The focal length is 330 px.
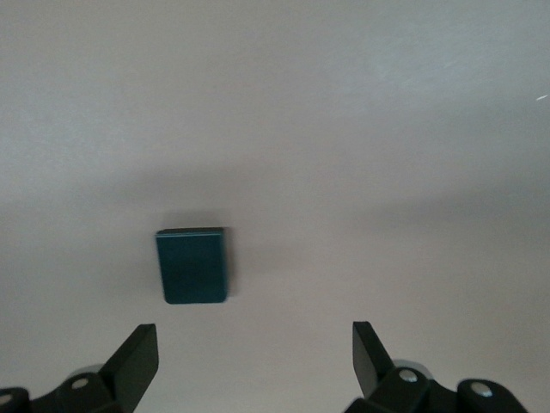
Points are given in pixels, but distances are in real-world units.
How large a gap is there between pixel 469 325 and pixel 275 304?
228mm

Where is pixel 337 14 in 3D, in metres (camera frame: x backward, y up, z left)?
(-0.307, 0.180, -0.056)

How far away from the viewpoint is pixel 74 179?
0.350 m

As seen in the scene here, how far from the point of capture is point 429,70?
317 mm

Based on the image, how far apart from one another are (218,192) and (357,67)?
0.609 ft

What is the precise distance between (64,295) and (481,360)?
19.68 inches

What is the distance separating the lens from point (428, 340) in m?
0.390

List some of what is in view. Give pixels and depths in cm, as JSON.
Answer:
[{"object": "phone", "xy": [192, 265], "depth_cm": 35.1}]

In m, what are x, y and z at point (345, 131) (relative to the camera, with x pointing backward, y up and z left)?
(-0.333, 0.077, -0.068)

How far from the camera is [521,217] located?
351 millimetres

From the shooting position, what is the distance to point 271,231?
14.20 inches

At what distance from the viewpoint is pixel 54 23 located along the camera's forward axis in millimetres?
313

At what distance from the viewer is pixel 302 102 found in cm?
32.7

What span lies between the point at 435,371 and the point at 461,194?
21.8 cm

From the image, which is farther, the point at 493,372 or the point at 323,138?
the point at 493,372

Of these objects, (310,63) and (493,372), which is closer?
(310,63)

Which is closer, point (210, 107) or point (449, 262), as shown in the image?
point (210, 107)

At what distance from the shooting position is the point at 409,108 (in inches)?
12.84
